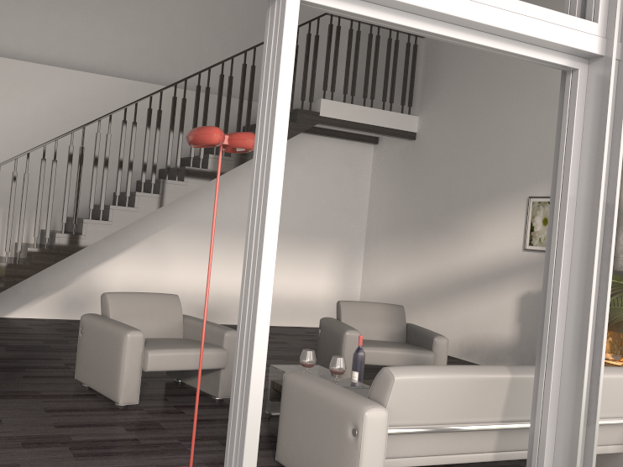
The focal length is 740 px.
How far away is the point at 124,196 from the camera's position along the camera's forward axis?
859 centimetres

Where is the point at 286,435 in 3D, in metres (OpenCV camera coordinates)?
(-0.14, 1.09, 4.04)

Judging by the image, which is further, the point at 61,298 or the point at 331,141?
the point at 331,141

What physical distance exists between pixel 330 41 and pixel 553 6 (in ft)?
8.70

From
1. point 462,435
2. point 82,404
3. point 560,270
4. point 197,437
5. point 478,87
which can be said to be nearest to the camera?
point 560,270

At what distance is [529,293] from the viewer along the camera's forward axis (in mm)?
8082

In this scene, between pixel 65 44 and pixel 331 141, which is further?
pixel 331 141

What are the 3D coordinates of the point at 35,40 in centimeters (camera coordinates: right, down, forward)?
(-359, -251, 946)

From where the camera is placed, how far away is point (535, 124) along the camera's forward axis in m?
8.20

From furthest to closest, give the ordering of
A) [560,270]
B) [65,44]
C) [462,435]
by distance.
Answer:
[65,44]
[462,435]
[560,270]

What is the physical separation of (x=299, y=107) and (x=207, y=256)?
7.56 feet

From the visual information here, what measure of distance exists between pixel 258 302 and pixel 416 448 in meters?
1.56

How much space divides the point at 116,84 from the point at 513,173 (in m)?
4.83

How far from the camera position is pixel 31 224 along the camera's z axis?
28.2ft

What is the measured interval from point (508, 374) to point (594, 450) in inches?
22.9

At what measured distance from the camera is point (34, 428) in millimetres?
4345

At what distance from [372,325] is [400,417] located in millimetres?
3325

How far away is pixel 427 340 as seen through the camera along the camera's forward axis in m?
6.57

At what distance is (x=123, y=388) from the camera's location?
16.4ft

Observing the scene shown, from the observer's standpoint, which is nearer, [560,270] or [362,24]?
[560,270]

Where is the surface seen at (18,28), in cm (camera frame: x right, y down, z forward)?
(-378, -265, 934)

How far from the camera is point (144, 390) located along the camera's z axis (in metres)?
5.63

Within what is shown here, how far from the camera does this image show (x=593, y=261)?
11.1 feet
